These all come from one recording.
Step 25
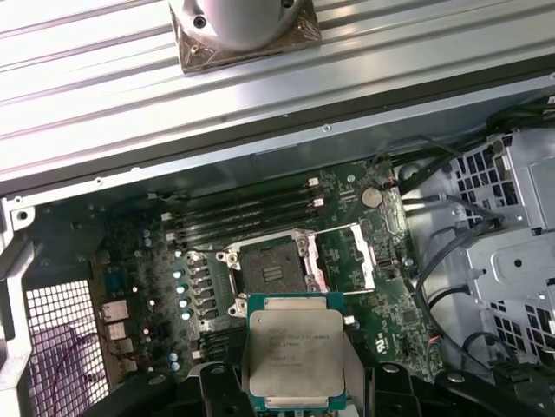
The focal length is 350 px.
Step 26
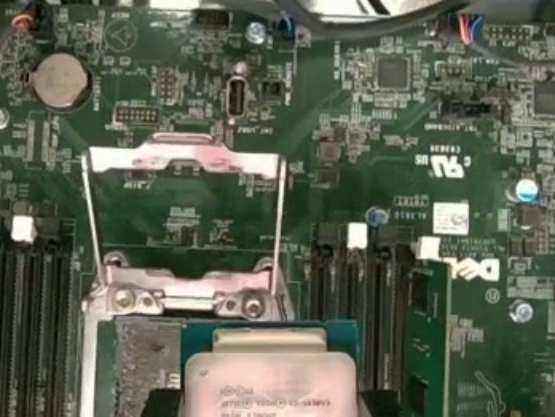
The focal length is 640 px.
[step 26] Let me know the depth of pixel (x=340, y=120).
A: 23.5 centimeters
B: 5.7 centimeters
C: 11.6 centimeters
A
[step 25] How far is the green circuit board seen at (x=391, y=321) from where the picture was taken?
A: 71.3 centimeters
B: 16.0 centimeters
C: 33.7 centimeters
C
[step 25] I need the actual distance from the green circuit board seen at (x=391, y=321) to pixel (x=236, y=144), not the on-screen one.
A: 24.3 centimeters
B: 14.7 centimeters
A
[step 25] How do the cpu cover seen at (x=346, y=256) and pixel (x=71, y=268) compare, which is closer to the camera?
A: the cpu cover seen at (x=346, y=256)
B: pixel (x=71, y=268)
B
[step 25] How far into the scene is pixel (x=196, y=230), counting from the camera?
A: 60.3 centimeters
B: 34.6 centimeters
B
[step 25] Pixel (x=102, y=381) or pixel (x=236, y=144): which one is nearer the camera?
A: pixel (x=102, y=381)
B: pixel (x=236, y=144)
B
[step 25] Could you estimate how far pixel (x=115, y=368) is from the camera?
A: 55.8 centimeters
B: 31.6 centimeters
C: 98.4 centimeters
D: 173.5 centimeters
B
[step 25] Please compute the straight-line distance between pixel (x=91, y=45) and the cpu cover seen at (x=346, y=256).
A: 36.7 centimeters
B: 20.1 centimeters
A
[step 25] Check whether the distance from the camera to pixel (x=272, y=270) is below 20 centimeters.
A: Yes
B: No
B
